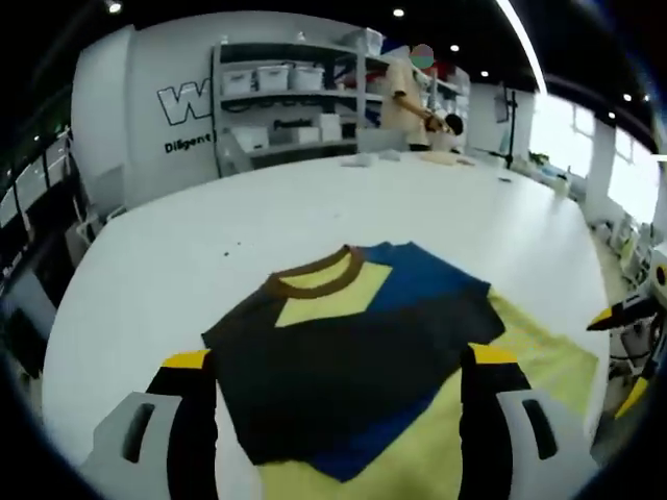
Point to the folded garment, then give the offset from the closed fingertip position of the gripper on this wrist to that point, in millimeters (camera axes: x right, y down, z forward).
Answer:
(353, 350), offset (17, 43, 67)

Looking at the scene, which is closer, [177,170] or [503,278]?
[503,278]

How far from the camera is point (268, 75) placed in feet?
4.657

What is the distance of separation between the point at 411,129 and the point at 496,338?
1489 millimetres

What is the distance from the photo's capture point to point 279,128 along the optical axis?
229.7cm

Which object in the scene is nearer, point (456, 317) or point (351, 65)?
point (456, 317)

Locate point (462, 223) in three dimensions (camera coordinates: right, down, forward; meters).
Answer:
(0.270, -0.057, 0.428)

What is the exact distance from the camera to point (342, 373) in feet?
0.558

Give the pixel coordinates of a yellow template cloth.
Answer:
[541, 359]

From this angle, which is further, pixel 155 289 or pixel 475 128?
pixel 475 128

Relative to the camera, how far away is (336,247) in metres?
0.348

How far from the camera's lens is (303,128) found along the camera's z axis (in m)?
2.019

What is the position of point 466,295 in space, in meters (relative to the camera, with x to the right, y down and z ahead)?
(0.162, 0.058, 0.243)

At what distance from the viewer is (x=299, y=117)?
2.368 meters

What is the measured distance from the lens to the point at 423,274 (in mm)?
282

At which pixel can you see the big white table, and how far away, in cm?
[313,224], 41.3 cm

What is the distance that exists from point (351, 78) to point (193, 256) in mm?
3032

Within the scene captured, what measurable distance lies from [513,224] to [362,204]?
402 mm

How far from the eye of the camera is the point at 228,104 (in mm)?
1707

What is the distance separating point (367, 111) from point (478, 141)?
3.276 m

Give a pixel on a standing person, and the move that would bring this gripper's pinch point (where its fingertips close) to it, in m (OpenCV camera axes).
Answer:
(408, 94), offset (0.488, -1.131, 1.085)
